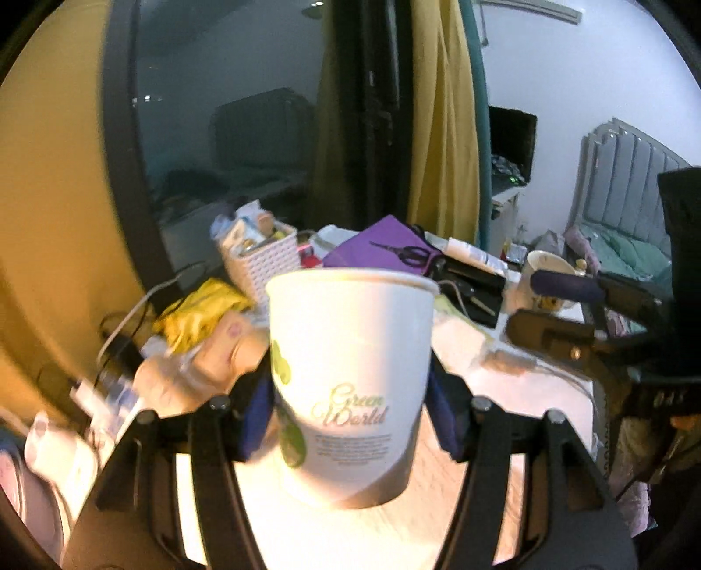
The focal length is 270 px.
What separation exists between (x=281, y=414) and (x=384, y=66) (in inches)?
40.15

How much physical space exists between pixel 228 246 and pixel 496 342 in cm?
40.0

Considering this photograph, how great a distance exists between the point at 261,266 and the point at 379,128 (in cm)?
72.9

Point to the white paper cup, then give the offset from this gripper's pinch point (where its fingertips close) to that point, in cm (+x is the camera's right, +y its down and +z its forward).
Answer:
[351,377], offset (0.1, -0.6, -5.3)

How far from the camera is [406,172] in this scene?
0.919 metres

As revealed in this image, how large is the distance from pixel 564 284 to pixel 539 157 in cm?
198.6

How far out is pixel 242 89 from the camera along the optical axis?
41.4 cm

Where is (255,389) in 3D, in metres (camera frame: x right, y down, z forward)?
(-0.032, 0.037, 0.084)

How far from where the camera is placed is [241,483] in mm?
201

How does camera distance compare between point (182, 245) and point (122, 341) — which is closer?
point (122, 341)

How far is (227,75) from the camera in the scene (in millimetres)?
364

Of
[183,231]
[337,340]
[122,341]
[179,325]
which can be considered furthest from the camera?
[183,231]

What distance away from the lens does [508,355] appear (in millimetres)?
286

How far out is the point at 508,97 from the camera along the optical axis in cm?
126.2

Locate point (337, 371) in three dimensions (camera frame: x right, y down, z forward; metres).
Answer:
(-0.003, 0.027, 0.078)

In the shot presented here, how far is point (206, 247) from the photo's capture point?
1.458 ft

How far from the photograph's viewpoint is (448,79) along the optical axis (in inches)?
27.82

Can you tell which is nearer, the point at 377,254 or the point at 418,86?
the point at 377,254
